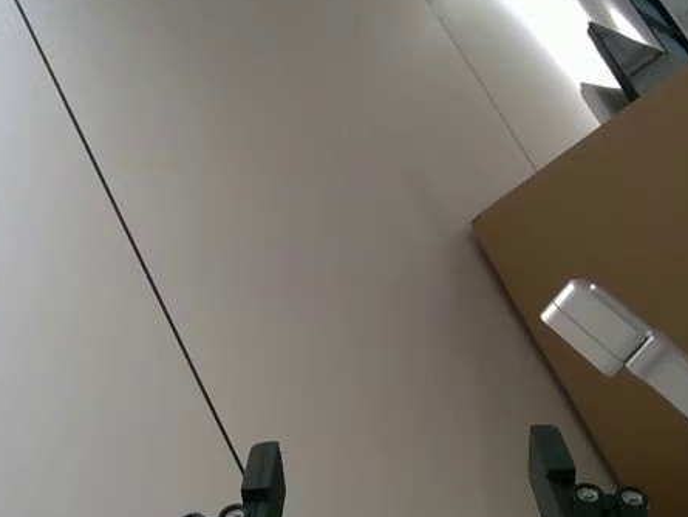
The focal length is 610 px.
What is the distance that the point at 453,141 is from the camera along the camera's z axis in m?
1.152

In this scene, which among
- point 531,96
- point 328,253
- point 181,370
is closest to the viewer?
point 181,370

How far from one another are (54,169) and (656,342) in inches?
21.76

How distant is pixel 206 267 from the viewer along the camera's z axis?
65.6 cm

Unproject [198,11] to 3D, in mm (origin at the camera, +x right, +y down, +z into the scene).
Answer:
(-200, -340, 845)

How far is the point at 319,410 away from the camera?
66.0cm

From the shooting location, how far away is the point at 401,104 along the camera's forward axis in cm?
108.8

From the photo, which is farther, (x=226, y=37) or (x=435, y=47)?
(x=435, y=47)

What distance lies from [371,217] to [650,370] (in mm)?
631

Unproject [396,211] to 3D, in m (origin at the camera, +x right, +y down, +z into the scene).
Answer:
(0.080, -0.071, 0.919)

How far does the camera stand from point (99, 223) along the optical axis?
60.4cm

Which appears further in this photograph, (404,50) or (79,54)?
(404,50)

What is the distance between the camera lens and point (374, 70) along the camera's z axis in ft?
3.574

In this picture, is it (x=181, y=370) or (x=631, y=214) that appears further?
(x=631, y=214)

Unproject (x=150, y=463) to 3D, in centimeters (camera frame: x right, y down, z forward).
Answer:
(-16.3, 17.3, 52.4)

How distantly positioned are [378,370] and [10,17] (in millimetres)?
560

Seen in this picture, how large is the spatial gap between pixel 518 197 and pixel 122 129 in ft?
1.886

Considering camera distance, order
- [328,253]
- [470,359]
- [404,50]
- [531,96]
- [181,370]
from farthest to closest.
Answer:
[531,96] → [404,50] → [470,359] → [328,253] → [181,370]

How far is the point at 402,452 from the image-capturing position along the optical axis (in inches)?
27.67

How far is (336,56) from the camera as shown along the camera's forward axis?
1.024 meters

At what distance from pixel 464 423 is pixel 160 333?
16.37 inches

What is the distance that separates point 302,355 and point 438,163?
1.718 feet

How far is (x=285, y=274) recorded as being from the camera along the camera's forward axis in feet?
2.360
